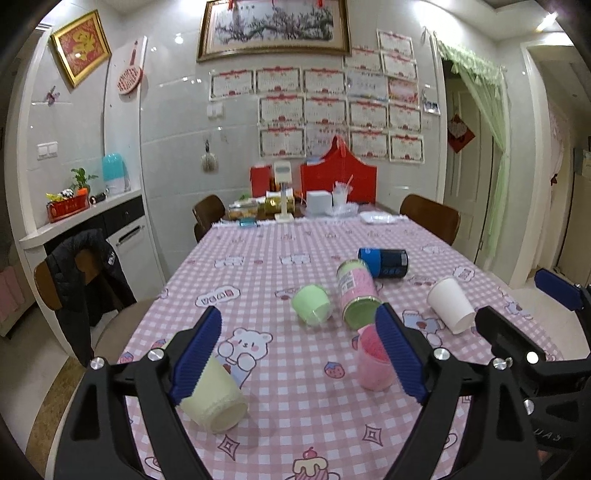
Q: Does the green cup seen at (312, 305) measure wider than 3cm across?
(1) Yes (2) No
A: 1
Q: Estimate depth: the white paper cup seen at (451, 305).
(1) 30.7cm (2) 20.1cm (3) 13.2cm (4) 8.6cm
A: 1
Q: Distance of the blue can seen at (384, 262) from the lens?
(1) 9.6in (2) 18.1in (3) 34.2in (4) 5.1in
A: 2
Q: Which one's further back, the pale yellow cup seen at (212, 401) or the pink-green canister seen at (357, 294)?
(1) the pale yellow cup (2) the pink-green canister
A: 2
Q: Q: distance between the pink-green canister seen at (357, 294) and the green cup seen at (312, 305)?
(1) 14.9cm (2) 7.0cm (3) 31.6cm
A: 2
